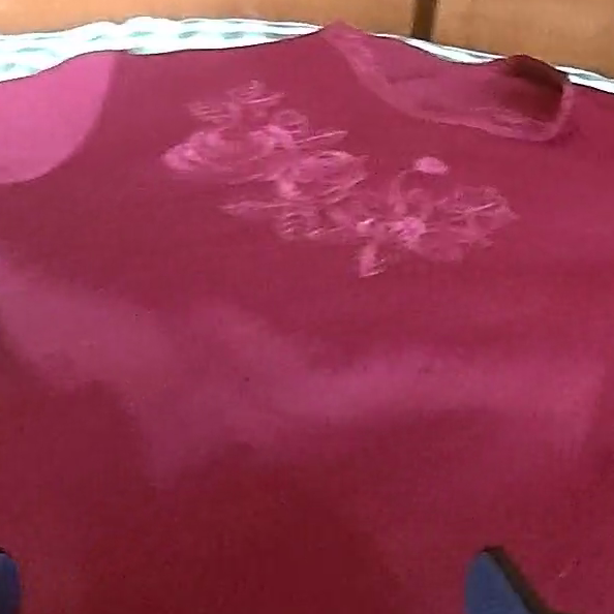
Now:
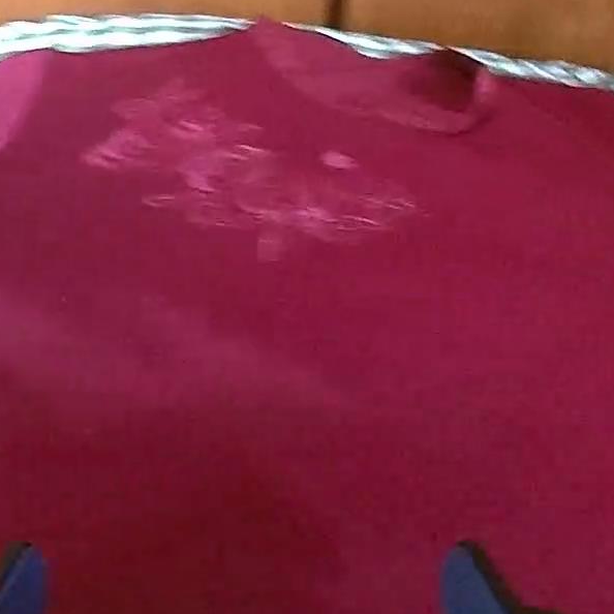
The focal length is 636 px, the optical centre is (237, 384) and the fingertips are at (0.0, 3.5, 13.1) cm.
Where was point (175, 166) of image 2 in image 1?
[257, 172]
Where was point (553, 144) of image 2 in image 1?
out of view
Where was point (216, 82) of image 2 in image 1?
[294, 86]
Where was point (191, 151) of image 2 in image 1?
[274, 156]
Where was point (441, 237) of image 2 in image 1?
[521, 249]
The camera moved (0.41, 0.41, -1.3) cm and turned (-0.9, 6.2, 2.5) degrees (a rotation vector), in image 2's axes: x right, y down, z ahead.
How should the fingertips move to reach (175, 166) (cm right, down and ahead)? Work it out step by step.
Same point in image 1: (257, 172)
Lens distortion: small
With the camera's turn undone = (257, 172) rotated by (0.9, -6.2, -2.5) degrees = (178, 161)
Shift in y = 161 - 166 = -5 px, too small to triangulate
Estimated depth ~ 24.3 cm
Right of the camera ~ -2.5 cm
Down from the camera ~ -8.7 cm
From the fingertips = (right, down, depth) - fingertips = (-2.5, -8.7, 24.3) - (0.0, 3.5, 13.1) = (-2.5, -12.2, 11.2) cm
Between the fingers? no
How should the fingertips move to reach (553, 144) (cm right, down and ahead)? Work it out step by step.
Same point in image 1: out of view, so can't triangulate
Estimated depth ~ 27.5 cm
Right of the camera ~ 15.9 cm
Down from the camera ~ -12.1 cm
From the fingertips = (right, down, depth) - fingertips = (15.9, -12.1, 27.5) - (0.0, 3.5, 13.1) = (15.9, -15.6, 14.4) cm
Between the fingers? no
